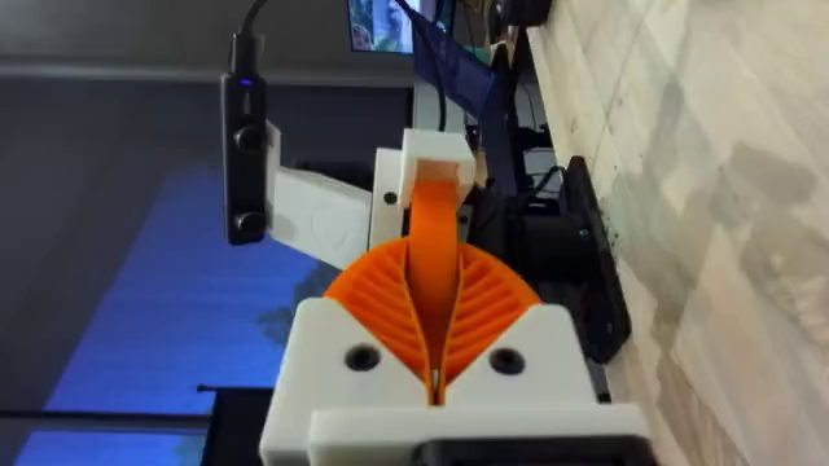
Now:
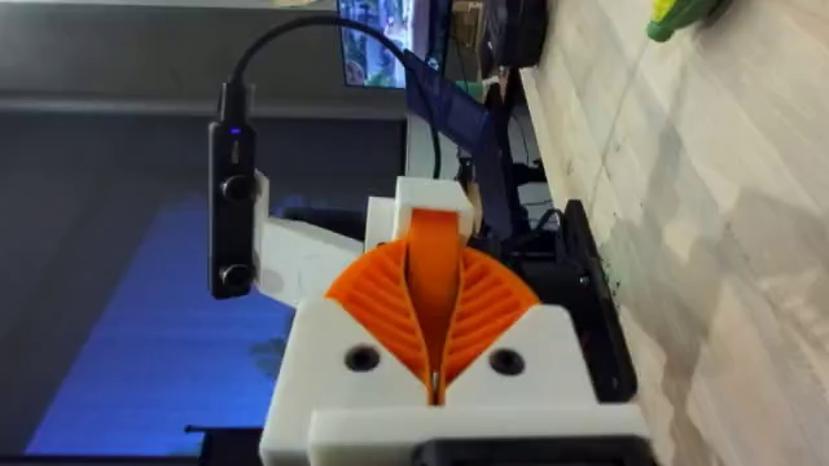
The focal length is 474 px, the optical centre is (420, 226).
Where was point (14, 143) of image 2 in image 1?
[22, 108]
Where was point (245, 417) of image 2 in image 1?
[256, 378]
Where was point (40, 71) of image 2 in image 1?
[44, 35]
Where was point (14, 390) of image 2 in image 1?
[33, 349]
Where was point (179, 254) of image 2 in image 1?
[187, 220]
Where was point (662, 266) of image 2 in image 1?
[659, 216]
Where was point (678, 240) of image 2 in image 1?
[674, 190]
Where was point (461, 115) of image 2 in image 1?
[468, 79]
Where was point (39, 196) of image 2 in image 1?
[48, 161]
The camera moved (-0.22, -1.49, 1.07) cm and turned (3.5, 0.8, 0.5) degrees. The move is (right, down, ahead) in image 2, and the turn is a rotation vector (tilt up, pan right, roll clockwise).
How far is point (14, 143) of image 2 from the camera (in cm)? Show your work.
Match in image 1: (22, 108)
Lens distortion: small
With the camera's turn undone = (22, 108) rotated by (-3.5, -0.8, -0.5) degrees = (15, 141)
Parallax in y = 141 - 143 = -2 px, too small to triangulate
Estimated depth ≈ 309.0 cm
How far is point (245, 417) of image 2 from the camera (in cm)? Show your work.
Match in image 1: (256, 378)
Lens distortion: small
With the camera's turn undone = (256, 378) rotated by (-3.5, -0.8, -0.5) degrees = (246, 413)
Parallax in y = 413 - 417 = -4 px, too small to triangulate
Estimated depth ≈ 221.7 cm
